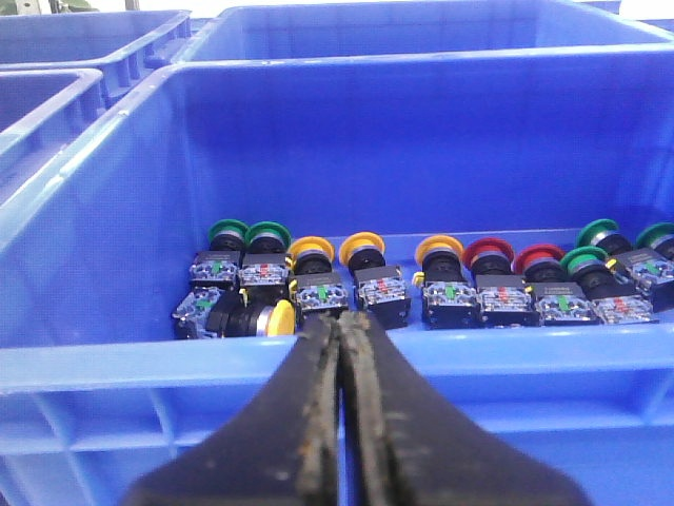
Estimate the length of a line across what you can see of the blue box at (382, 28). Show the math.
Real span ≈ 41.3 cm
Opposite edges: (196, 34), (621, 21)
Apparent span = √((621 - 196)² + (34 - 21)²) = 425 px
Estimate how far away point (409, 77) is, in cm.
39.9
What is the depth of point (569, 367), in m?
0.13
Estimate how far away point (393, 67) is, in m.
0.39
